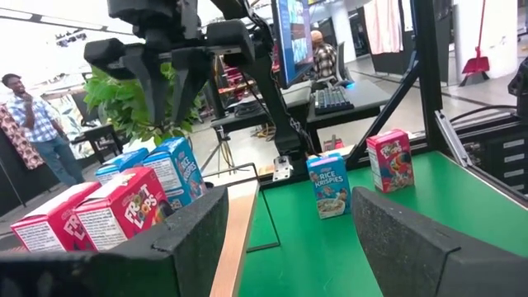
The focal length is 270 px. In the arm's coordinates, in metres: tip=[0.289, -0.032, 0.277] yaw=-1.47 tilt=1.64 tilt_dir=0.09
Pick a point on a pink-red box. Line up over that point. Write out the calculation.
Pink-red box: pixel (121, 209)
Going straight down, the gripper lands: below the picture
Offset right in the picture ≈ -0.151 m
Offset up in the picture ≈ 0.109 m
Picture right, in the arm's axes = (cos(yaw), sin(yaw)) = (cos(-1.47), sin(-1.47)) = (0.101, -0.995)
Picture up, in the arm's axes = (-sin(yaw), cos(yaw)) = (0.995, 0.101)
Move = offset right × picture right + offset up × picture up = -0.151 × (0.101, -0.995) + 0.109 × (0.995, 0.101) = (0.093, 0.161) m
New position = tip + move = (0.289, -0.032) + (0.093, 0.161) = (0.382, 0.129) m
Length of the move = √(0.093² + 0.161²) = 0.186 m
Already lined up (within 0.02 m)? 0.186 ≥ 0.02, so no
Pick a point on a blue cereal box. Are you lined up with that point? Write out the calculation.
Blue cereal box: pixel (327, 170)
Going straight down, the gripper lands: below the picture
Offset right in the picture ≈ 0.068 m
Offset up in the picture ≈ 0.396 m
Picture right, in the arm's axes = (cos(yaw), sin(yaw)) = (cos(-1.47), sin(-1.47)) = (0.101, -0.995)
Picture up, in the arm's axes = (-sin(yaw), cos(yaw)) = (0.995, 0.101)
Move = offset right × picture right + offset up × picture up = 0.068 × (0.101, -0.995) + 0.396 × (0.995, 0.101) = (0.401, -0.028) m
New position = tip + move = (0.289, -0.032) + (0.401, -0.028) = (0.690, -0.060) m
Length of the move = √(0.401² + (-0.028)²) = 0.402 m
Lined up (within 0.02 m)? 0.402 ≥ 0.02, so no
